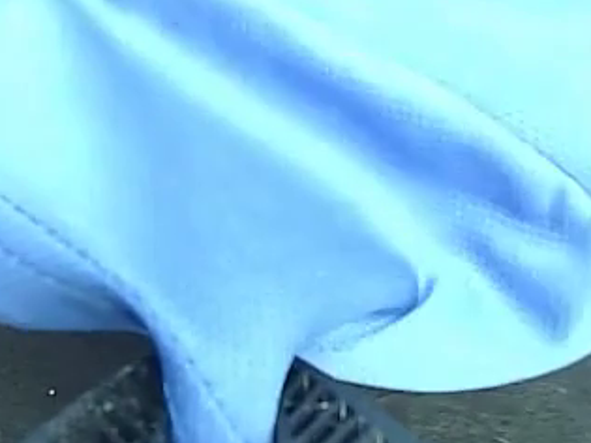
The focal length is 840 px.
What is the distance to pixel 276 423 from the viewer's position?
0.12m

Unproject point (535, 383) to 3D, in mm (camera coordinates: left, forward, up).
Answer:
(-57, 202, -39)

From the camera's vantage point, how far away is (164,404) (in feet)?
0.39

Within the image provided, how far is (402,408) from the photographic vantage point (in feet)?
0.67

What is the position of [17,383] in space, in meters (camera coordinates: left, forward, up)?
(0.065, 0.199, -0.038)

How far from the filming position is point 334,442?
10.9 centimetres

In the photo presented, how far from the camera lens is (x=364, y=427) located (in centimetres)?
11.1

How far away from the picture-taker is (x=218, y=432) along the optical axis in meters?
0.12

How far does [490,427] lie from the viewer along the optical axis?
0.21m

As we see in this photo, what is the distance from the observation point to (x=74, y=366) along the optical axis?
19.7 cm

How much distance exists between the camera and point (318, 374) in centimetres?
12.3
